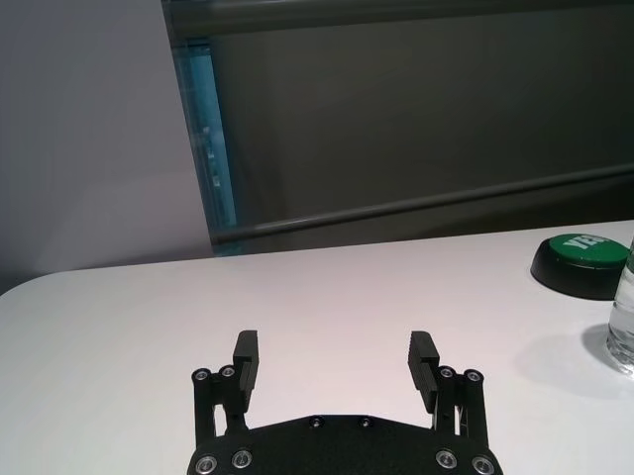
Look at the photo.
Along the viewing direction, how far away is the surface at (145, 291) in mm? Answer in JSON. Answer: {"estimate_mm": 449}
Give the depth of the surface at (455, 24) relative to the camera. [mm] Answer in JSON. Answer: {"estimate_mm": 585}
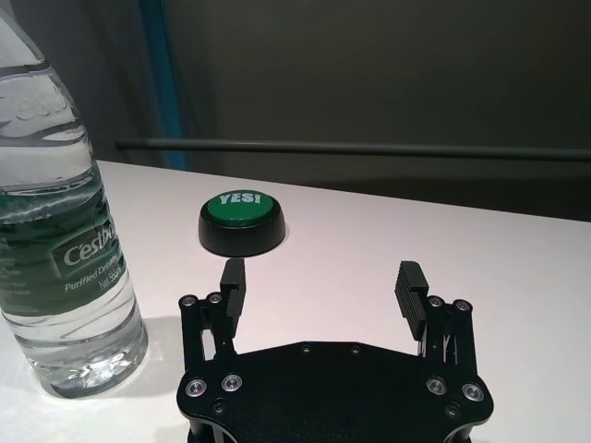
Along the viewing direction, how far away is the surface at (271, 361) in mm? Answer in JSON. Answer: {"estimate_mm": 110}
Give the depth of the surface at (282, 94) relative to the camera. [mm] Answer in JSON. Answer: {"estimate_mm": 746}
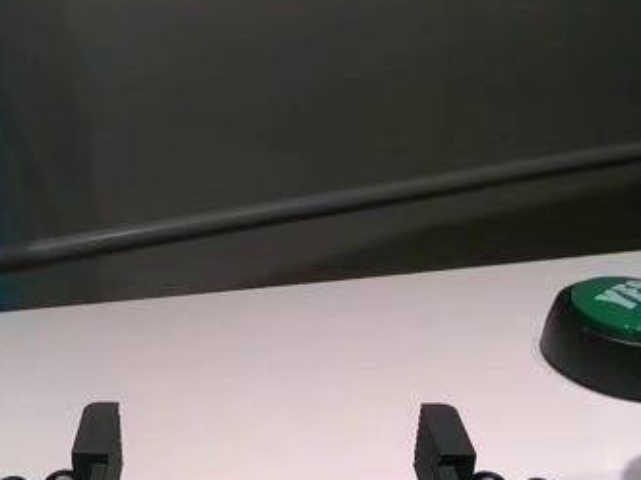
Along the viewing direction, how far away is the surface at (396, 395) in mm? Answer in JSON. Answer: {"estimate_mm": 393}
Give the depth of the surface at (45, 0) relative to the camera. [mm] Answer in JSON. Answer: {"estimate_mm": 564}
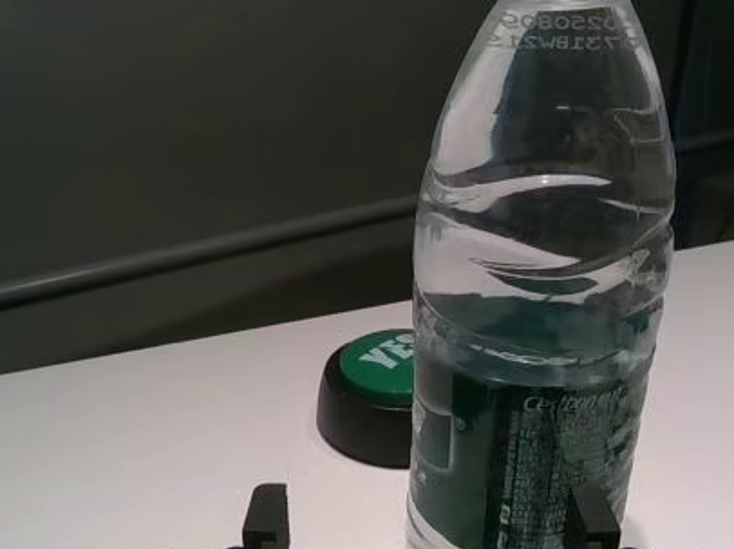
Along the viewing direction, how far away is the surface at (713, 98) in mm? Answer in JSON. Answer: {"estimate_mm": 1072}
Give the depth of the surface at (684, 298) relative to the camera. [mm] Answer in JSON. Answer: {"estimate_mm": 524}
